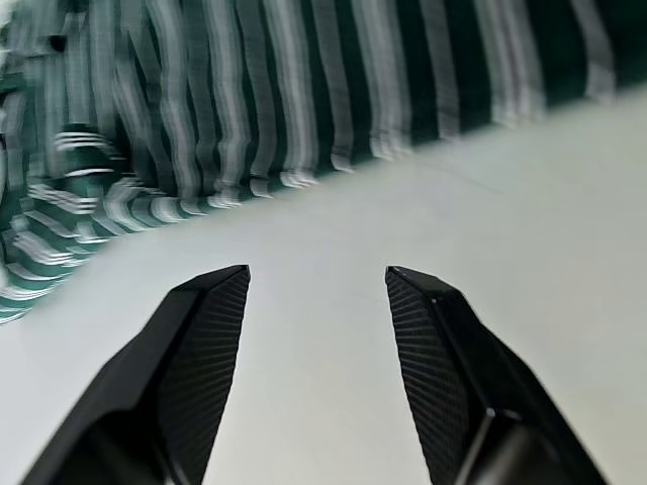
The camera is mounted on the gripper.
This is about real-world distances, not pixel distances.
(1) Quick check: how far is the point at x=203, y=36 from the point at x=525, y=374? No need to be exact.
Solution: 20 cm.
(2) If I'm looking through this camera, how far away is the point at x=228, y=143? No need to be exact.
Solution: 16 cm.
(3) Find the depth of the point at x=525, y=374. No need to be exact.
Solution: 6 cm.
